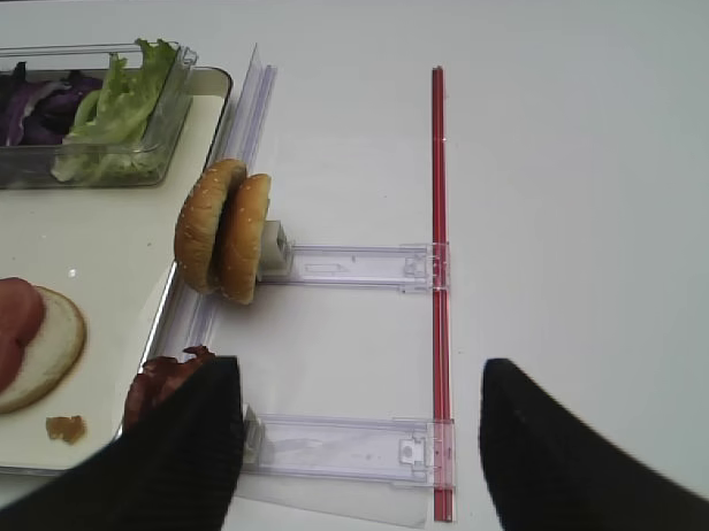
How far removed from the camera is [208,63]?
0.561 m

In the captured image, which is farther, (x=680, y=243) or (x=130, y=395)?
(x=680, y=243)

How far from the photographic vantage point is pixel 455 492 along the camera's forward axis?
31.9 cm

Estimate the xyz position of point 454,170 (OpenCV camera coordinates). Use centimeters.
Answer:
(8.1, -7.8, 45.5)

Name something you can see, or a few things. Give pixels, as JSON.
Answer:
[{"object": "meat patties", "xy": [165, 384]}]

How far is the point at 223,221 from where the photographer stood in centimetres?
35.1

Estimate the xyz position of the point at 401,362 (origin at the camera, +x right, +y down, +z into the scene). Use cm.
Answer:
(3.0, 6.3, 36.4)

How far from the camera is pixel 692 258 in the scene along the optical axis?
0.391m

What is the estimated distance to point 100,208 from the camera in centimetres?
45.8

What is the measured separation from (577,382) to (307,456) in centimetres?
16.9

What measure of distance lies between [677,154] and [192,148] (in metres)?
0.401

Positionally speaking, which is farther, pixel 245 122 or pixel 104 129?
pixel 245 122

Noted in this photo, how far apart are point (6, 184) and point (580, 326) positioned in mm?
462

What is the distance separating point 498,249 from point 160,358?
0.239 meters

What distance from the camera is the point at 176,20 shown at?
611 mm

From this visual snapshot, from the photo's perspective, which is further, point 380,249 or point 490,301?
point 380,249

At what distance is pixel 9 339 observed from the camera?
36.8cm

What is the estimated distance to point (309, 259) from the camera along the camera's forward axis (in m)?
0.416
